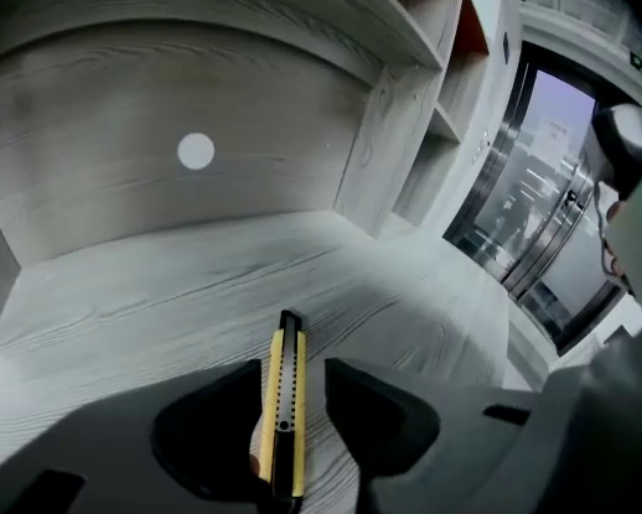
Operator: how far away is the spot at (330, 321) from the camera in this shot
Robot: About 0.187 m from the camera.
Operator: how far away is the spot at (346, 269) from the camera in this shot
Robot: About 0.271 m from the camera.
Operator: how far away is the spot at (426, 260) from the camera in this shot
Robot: About 0.383 m from the camera.
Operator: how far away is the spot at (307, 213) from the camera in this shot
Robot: About 0.402 m from the camera.
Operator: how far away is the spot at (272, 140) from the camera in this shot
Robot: About 0.266 m from the camera.
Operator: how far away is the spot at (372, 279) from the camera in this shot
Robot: About 0.269 m from the camera.
